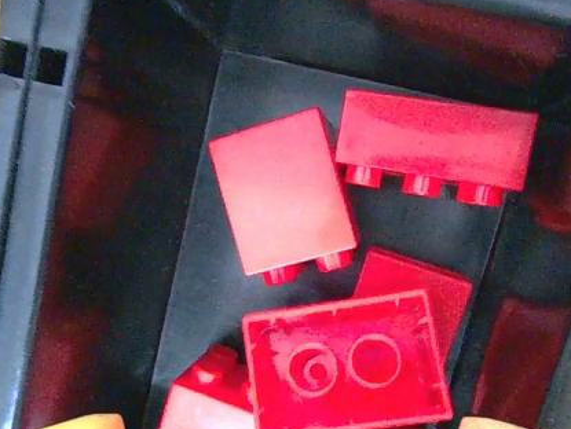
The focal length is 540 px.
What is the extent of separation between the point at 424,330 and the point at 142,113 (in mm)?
89

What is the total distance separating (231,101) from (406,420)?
0.111 m

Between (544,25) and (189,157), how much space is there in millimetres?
109

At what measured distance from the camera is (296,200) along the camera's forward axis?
144 mm

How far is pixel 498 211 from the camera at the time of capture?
16.5 cm

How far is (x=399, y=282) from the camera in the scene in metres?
0.157

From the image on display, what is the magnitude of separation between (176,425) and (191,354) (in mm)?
34

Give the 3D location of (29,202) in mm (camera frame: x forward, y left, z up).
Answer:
(110, 52, 2)

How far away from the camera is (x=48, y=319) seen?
11.7cm

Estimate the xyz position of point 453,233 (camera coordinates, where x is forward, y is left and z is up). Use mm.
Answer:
(168, -52, -6)

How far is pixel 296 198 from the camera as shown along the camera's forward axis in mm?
144

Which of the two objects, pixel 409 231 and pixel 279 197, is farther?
pixel 409 231

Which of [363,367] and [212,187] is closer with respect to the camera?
[363,367]

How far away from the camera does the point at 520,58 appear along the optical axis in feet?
0.372

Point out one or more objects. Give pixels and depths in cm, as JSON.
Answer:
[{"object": "black bin", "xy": [66, 264], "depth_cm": 11.9}]

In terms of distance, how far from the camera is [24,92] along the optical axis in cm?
11.0

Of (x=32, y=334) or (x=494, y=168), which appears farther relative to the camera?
(x=494, y=168)

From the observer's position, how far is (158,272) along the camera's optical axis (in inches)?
6.72
